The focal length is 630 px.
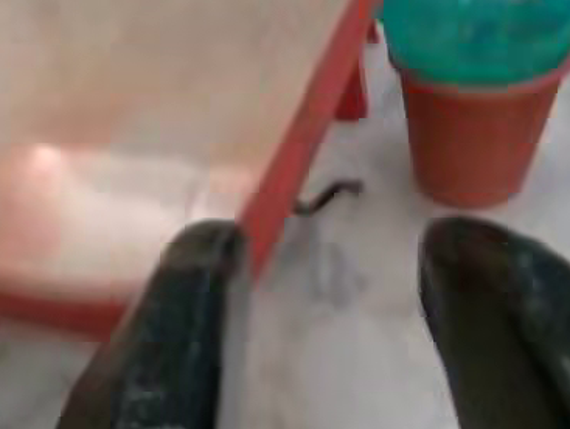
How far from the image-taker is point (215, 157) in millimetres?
161

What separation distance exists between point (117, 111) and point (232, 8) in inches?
2.12

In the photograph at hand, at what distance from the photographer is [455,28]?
0.903 metres

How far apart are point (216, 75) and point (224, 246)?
0.112 meters

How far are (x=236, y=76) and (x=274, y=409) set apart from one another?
0.811 metres

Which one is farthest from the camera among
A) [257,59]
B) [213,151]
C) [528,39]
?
[528,39]

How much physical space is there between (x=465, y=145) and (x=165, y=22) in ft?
2.787

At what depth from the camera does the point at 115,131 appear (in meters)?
0.168

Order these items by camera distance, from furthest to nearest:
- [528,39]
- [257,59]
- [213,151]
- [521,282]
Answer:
1. [528,39]
2. [257,59]
3. [213,151]
4. [521,282]

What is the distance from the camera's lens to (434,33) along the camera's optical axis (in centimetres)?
91.1

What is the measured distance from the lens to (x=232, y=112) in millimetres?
173

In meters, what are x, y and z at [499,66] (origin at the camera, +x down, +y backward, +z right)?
(-0.209, -0.917, 0.300)

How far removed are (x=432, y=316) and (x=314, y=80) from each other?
0.097 meters

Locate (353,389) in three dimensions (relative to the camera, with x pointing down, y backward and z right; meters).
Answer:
(0.261, -0.924, 0.099)

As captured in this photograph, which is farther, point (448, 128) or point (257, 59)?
point (448, 128)

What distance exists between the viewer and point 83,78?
0.188m

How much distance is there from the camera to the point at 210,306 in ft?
0.224

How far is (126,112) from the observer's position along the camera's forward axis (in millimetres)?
173

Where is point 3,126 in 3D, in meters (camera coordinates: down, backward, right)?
(-0.025, -0.177, -0.081)

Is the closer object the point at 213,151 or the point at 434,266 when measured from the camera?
the point at 434,266

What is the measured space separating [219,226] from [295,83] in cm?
9.8

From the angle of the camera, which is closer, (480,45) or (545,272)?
(545,272)

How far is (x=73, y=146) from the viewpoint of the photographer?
16.7 cm
